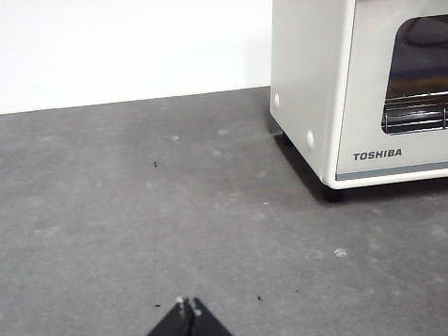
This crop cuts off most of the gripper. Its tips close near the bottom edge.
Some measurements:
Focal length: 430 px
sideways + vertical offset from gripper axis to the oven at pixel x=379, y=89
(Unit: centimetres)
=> 15 centimetres to the right, 5 centimetres up.
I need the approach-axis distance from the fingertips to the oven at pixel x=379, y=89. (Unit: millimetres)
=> Around 242 millimetres.
